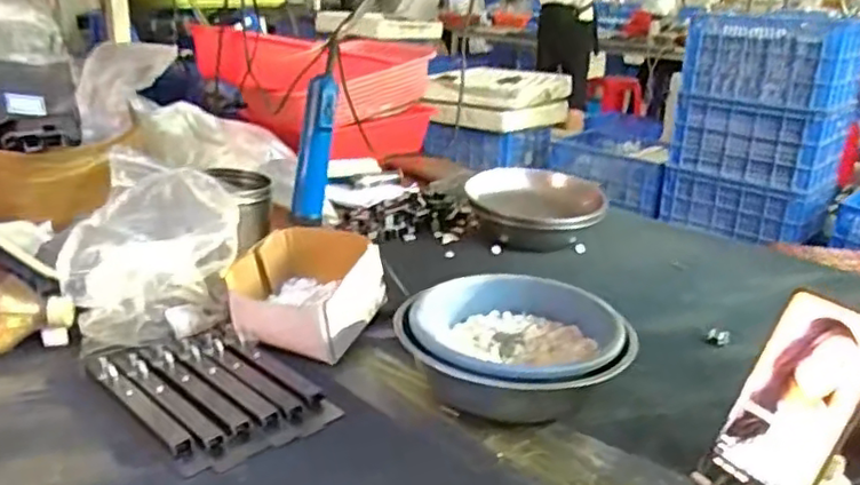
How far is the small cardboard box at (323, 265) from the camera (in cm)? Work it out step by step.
Opposite edges: (228, 295), (386, 295)
Real size ≈ 17.2 cm
Size in the image = 386 - 228 = 158 px
Focal length ≈ 690 px
Depth = focal length × real size / size in the image = 690 × 17.2 / 158 = 75.1 cm
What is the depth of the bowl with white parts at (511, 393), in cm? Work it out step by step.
Opposite edges: (392, 320), (636, 357)
Real size ≈ 24.1 cm
Size in the image = √((636 - 392)² + (357 - 320)²) = 247 px
Depth = focal length × real size / size in the image = 690 × 24.1 / 247 = 67.3 cm
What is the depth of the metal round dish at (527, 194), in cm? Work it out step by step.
Opposite edges: (465, 193), (607, 205)
Real size ≈ 21.4 cm
Size in the image = √((607 - 465)² + (205 - 193)²) = 143 px
Depth = focal length × real size / size in the image = 690 × 21.4 / 143 = 103.3 cm
